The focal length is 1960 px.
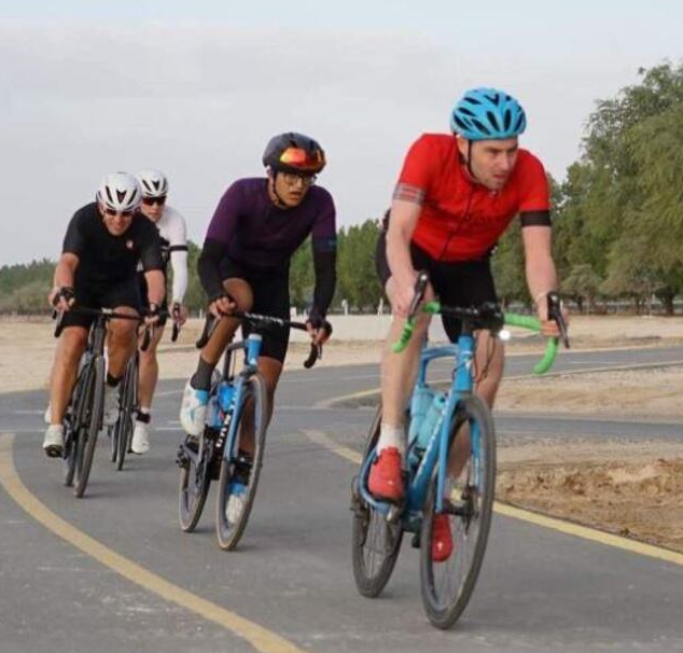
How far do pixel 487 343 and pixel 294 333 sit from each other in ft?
208

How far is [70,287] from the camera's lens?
464 inches

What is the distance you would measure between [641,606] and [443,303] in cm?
147

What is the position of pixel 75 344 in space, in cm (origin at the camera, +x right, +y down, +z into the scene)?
(-165, 11, 1219)

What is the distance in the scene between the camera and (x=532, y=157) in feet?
24.3

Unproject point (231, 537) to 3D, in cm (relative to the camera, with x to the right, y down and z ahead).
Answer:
(-51, 97, 903)

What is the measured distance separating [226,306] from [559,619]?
9.77 ft

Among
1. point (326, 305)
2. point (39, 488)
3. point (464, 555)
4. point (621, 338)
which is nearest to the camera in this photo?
point (464, 555)

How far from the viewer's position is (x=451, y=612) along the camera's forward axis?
668cm

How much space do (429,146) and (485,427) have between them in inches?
44.7

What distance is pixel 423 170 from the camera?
23.7 ft

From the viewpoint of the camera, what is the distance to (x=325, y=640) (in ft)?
21.7

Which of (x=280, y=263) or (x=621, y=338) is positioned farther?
(x=621, y=338)

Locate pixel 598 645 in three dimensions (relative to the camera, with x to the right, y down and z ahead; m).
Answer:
(0.85, 1.05, 6.46)

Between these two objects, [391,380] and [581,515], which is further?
[581,515]

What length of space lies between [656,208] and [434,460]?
5374 centimetres

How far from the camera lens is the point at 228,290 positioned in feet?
31.7

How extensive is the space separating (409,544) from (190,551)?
3.37 ft

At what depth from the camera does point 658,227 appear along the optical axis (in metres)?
61.8

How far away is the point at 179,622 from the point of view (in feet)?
22.9

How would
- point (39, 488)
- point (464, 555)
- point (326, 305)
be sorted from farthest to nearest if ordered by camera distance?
point (39, 488) > point (326, 305) > point (464, 555)

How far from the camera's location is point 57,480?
1260 centimetres

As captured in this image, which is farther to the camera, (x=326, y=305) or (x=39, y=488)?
(x=39, y=488)
